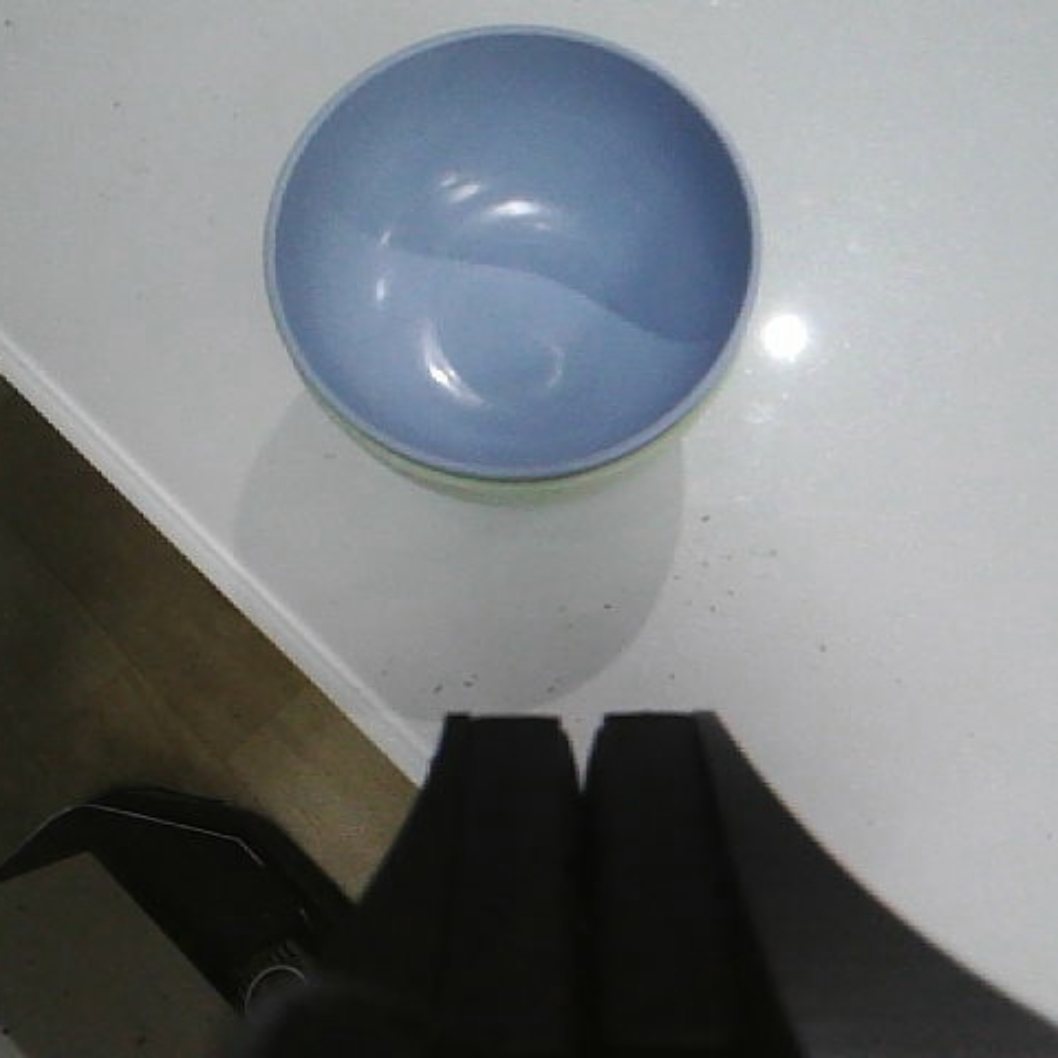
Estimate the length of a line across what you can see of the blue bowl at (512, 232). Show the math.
Real size ≈ 13.3 cm
Edge pixels: (267, 254), (752, 254)
Size in pixels = 752 - 267 = 485 px
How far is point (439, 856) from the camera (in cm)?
8.7
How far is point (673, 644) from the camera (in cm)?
32.7
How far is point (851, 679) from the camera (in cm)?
32.4
